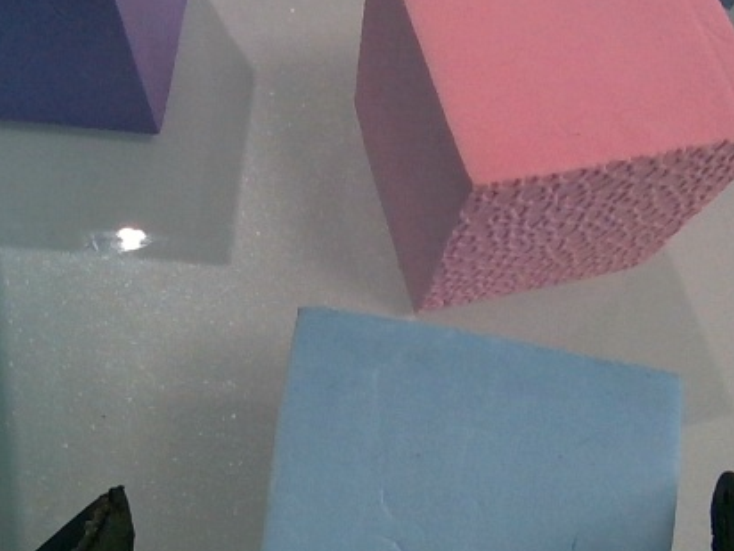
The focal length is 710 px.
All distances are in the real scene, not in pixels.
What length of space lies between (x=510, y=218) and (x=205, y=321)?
0.078 metres

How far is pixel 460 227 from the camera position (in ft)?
0.432

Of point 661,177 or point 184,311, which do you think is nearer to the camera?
point 661,177

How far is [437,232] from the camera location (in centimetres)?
14.2

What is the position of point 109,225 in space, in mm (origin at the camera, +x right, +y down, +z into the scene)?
(-65, -13, 179)

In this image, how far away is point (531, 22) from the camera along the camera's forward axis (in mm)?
133

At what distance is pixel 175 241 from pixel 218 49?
0.061 meters

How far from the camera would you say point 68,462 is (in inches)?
6.04

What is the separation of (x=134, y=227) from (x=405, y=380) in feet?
0.341

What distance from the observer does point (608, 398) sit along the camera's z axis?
0.104m

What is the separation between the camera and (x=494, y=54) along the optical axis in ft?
0.425

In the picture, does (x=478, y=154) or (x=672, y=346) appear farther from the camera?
(x=672, y=346)

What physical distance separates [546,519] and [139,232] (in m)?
0.125

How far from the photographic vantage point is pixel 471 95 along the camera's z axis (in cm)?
12.6

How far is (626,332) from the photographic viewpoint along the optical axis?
179 mm

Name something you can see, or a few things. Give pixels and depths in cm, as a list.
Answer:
- block [455, 537]: 9.4 cm

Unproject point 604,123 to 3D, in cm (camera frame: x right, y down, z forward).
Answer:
(4.1, -2.6, 12.5)

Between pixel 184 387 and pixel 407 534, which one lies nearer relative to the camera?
pixel 407 534
